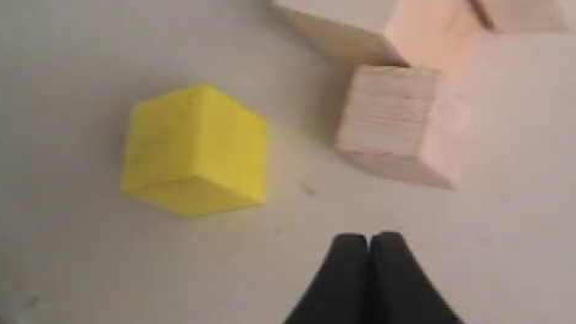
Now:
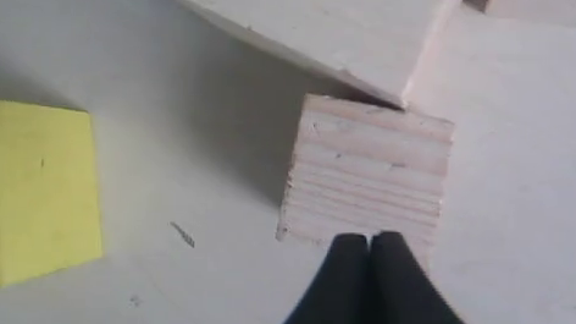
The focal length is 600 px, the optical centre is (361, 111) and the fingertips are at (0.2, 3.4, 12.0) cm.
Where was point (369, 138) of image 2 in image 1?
[390, 84]
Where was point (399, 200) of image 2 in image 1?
[406, 117]
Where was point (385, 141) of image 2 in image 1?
[398, 84]
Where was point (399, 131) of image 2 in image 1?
[407, 77]
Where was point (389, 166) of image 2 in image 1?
[402, 98]
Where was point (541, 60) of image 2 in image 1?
[539, 61]
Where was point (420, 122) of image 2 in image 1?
[420, 72]
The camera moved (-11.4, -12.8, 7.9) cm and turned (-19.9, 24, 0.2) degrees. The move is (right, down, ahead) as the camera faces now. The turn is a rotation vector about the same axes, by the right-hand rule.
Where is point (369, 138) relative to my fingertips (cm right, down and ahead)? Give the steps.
Same point in image 1: (390, 84)
Lens distortion: small
Corrected for the turn = (390, 84) rotated by (19.9, -24, -0.2) degrees = (115, -151)
Shift in y = -151 − 138 = -289 px
Pixels from centre = -151 − 111 = -262 px
Depth = (focal length × move down − pixels from centre × move ahead) / shift = (600 × (-12.8) − (-262) × 7.9) / (-289) = (-7680 − (-2069.8)) / (-289) = -5610.2 / (-289) = 19.4 cm
Right of the camera = (x − centre x) × depth / focal length = (369 − 361) × 19.4 / 600 = 0.3 cm
Down from the camera = (y − centre y) × depth / focal length = (138 − 111) × 19.4 / 600 = 0.9 cm
Offset = (right, down, depth) − fingertips = (0.3, 0.9, 19.4) − (0.2, 3.4, 12.0) = (0.1, -2.5, 7.4) cm
Is that point where the fingertips would close? no
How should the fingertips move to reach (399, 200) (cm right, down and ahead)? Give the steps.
Same point in image 1: (406, 117)
Lens distortion: small
Corrected for the turn = (406, 117) rotated by (19.9, -24, -0.2) degrees = (137, -109)
Shift in y = -109 − 200 = -309 px
Pixels from centre = -109 − 111 = -220 px
Depth = (focal length × move down − pixels from centre × move ahead) / shift = (600 × (-12.8) − (-220) × 7.9) / (-309) = (-7680 − (-1738)) / (-309) = -5942 / (-309) = 19.2 cm
Right of the camera = (x − centre x) × depth / focal length = (399 − 361) × 19.2 / 600 = 1.2 cm
Down from the camera = (y − centre y) × depth / focal length = (200 − 111) × 19.2 / 600 = 2.8 cm
Offset = (right, down, depth) − fingertips = (1.2, 2.8, 19.2) − (0.2, 3.4, 12.0) = (1.0, -0.6, 7.2) cm
Is that point where the fingertips would close? no
